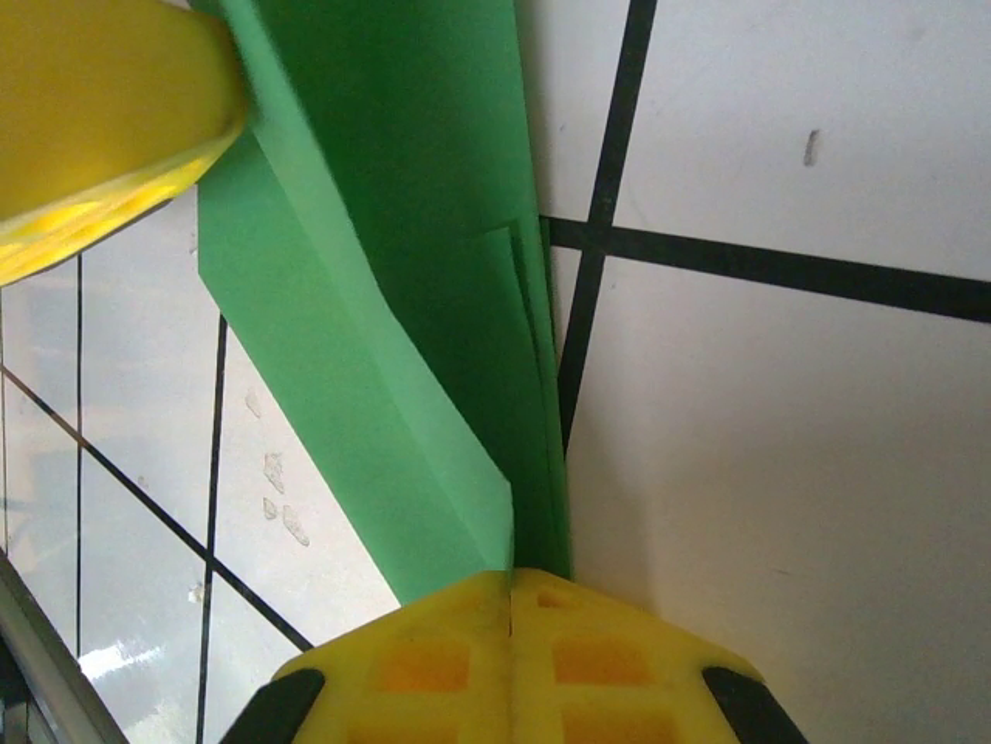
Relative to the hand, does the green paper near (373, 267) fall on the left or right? Left.
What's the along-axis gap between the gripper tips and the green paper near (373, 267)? ~1.0 inches.
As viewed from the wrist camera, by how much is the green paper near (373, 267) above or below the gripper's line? Up by 1.8 inches.
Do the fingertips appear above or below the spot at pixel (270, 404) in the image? Below.
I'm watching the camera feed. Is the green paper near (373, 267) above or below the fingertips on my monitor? Above.
